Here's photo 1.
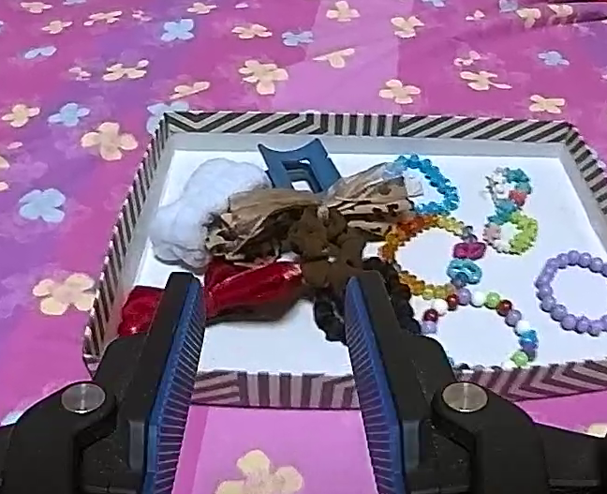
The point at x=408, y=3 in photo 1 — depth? 26.2 inches
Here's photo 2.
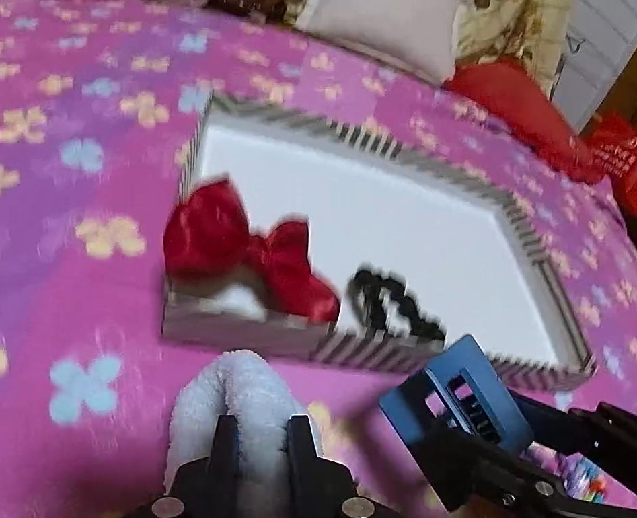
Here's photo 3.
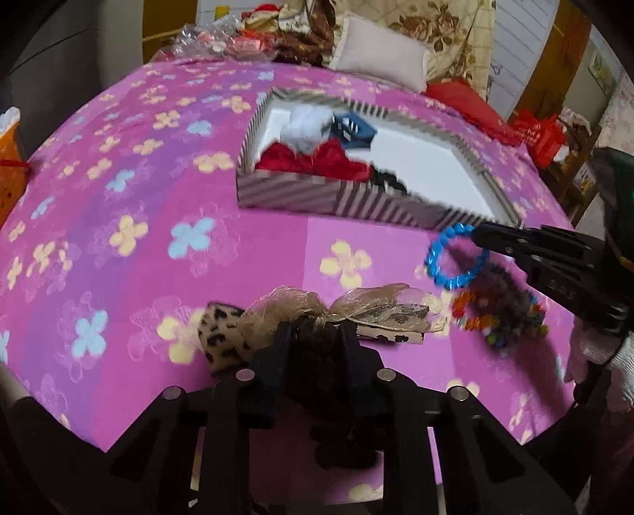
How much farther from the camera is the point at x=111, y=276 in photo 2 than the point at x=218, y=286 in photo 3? 2.3 inches
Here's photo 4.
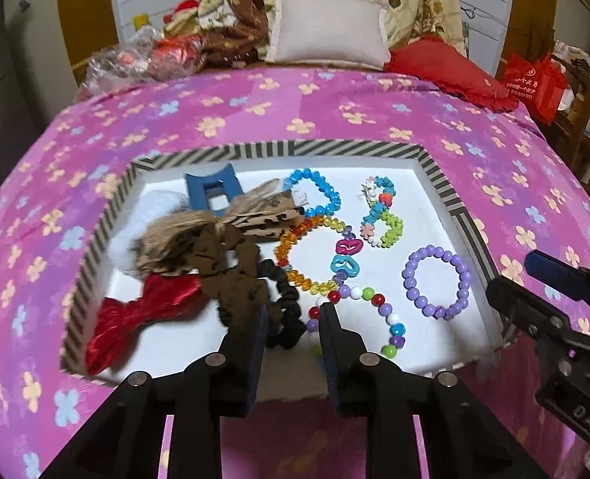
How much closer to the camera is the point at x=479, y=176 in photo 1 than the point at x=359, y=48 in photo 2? 17.7 inches
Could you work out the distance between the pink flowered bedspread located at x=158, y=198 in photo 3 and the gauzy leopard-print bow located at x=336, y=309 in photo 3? 7.4 inches
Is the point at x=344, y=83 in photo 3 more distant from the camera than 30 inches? No
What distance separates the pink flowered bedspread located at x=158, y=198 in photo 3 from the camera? 7.2 inches
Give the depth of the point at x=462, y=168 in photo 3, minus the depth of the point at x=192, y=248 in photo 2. 5.9 inches
